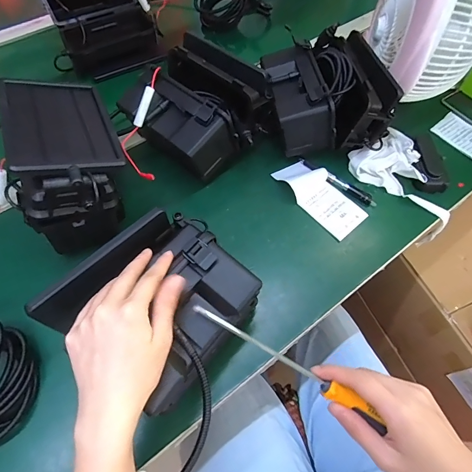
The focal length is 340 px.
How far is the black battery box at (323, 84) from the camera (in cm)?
55.5
